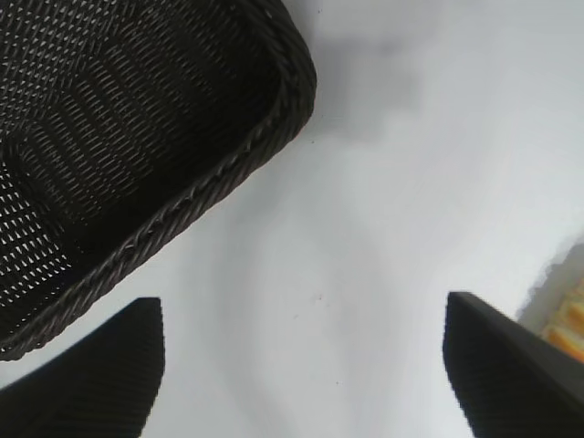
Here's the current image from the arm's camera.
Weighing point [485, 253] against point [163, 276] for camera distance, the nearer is point [485, 253].
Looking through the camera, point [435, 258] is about 0.292 m away.
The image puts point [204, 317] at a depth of 0.334 m.
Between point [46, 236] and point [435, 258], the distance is 0.275 m.
